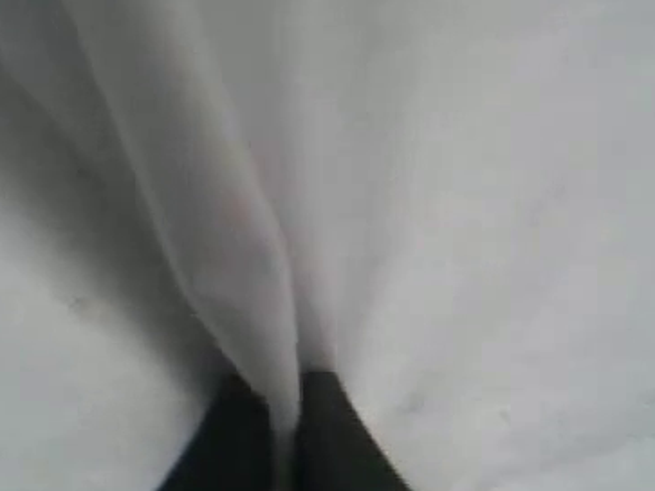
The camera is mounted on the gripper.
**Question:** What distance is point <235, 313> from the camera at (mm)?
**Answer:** Approx. 127 mm

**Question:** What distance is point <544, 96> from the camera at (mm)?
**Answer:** Approx. 129 mm

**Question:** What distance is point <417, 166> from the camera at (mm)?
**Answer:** Approx. 127 mm

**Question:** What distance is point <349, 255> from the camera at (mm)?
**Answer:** Approx. 130 mm

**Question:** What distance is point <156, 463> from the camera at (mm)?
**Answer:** Approx. 140 mm

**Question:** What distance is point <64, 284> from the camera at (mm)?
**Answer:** Approx. 124 mm

